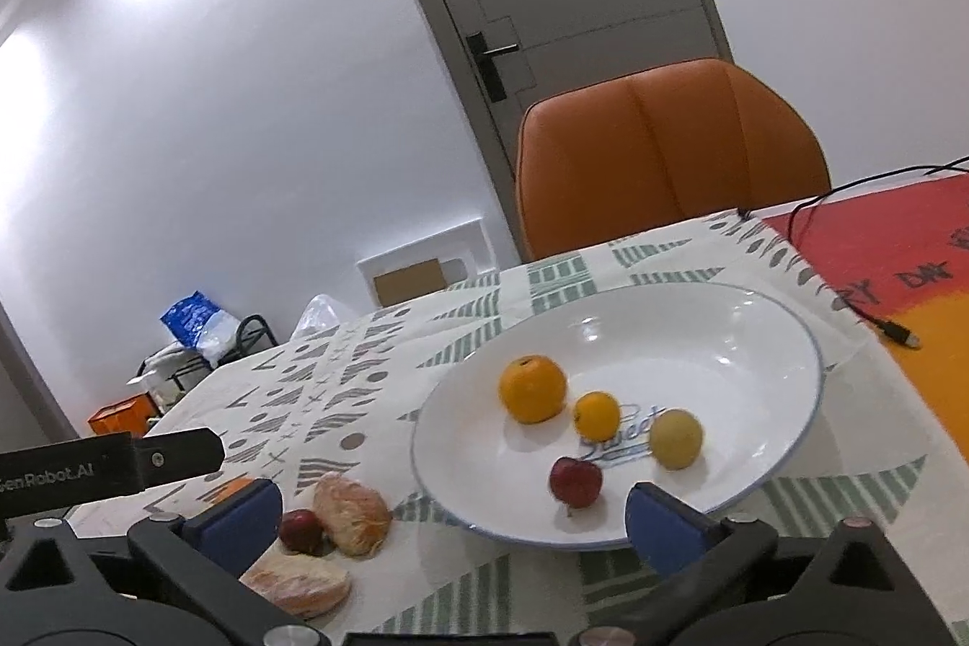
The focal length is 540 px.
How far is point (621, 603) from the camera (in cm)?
18.4
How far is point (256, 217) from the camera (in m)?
1.834
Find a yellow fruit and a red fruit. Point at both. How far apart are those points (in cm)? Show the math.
Yellow fruit: at (675, 439), depth ≈ 21.9 cm
Red fruit: at (574, 480), depth ≈ 22.2 cm
Difference in the image plane ≈ 4.8 cm
Depth difference = 22.2 - 21.9 = 0.3 cm
Distance = sqrt(difference in the image plane^2 + depth difference^2) = sqrt(4.8^2 + 0.3^2) = 4.8 cm
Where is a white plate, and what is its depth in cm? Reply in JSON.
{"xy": [724, 342], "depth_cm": 26.9}
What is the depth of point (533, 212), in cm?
69.3
